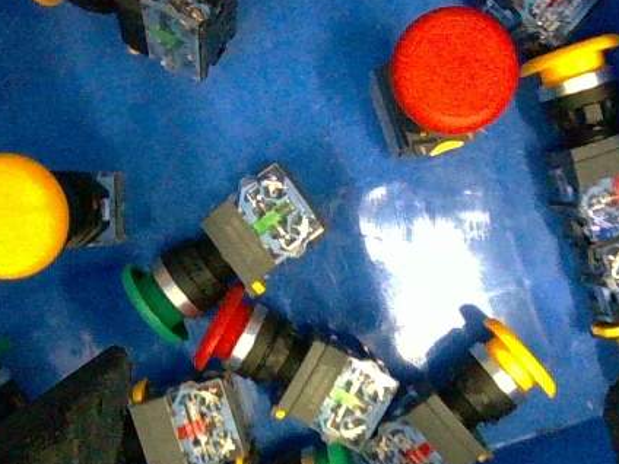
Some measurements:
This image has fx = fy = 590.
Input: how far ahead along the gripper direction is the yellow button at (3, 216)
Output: The yellow button at (3, 216): 7.8 centimetres.
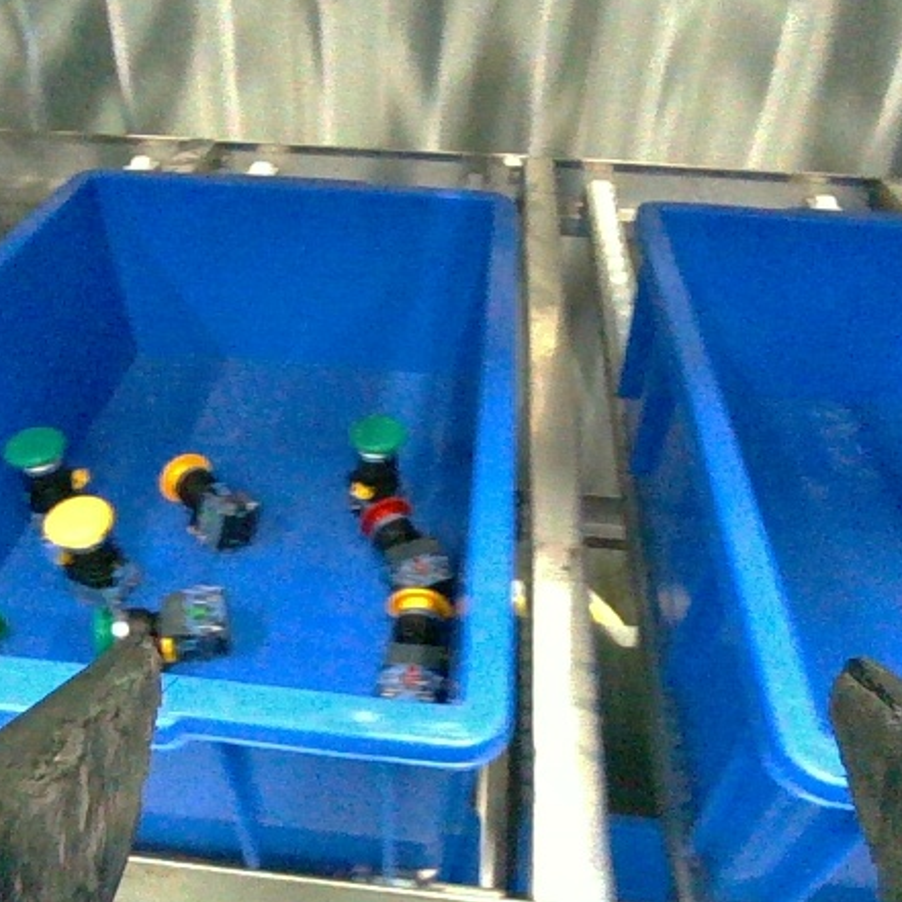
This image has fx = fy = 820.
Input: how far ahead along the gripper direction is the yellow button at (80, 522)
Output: The yellow button at (80, 522): 33.4 centimetres.
